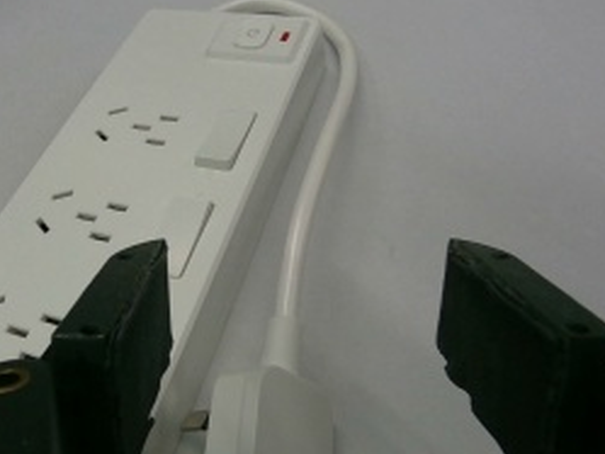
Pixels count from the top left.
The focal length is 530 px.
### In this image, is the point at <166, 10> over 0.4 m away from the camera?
nope

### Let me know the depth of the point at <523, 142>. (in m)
The depth is 0.21 m.

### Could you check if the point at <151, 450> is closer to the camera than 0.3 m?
yep

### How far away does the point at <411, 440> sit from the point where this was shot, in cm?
That's 15 cm.

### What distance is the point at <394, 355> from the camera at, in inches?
Its depth is about 6 in.

